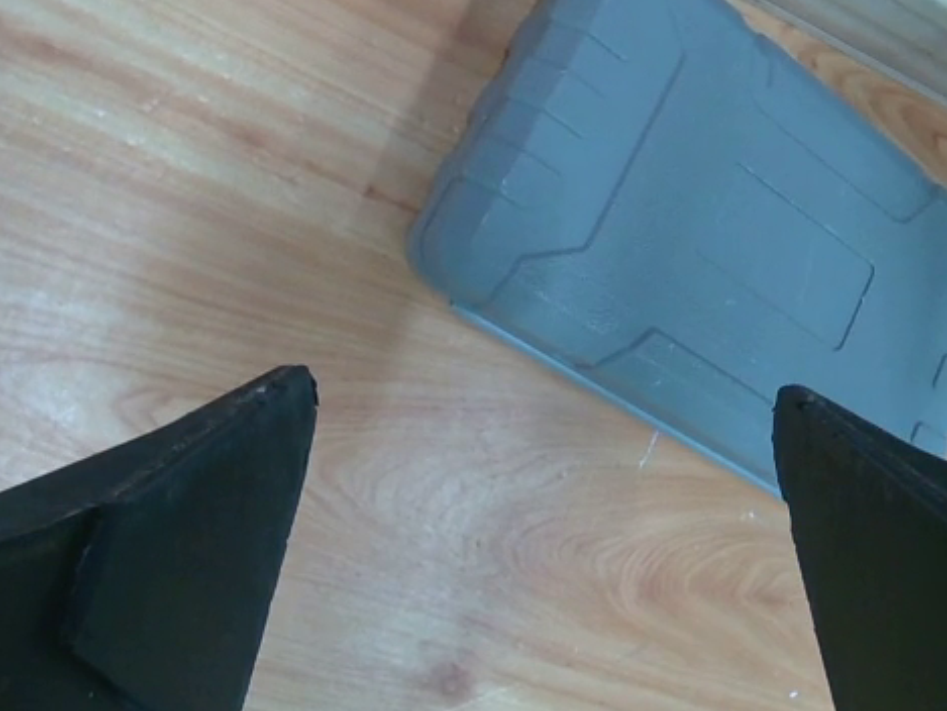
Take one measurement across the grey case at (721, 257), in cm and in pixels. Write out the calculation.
Real size: about 11.8 cm
Opposite edges: (634, 409), (821, 86)
Size in pixels = sqrt((821 - 634)^2 + (409 - 86)^2) = 373 px
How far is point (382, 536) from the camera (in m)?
0.245
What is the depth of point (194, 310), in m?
0.223
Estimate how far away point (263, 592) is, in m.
0.126
